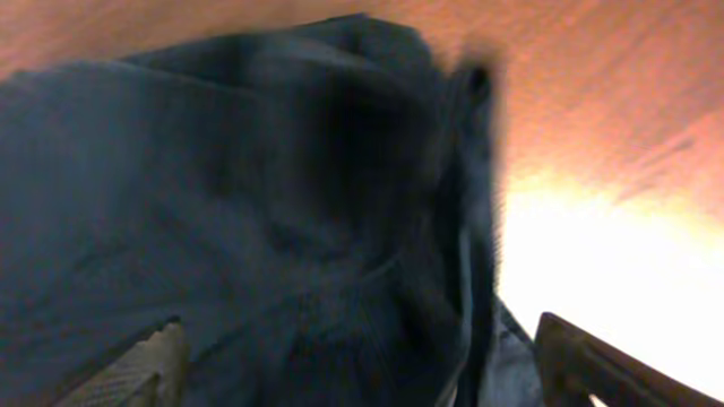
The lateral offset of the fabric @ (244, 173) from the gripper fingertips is 72 mm left.
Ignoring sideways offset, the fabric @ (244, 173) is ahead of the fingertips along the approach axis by 138 mm.
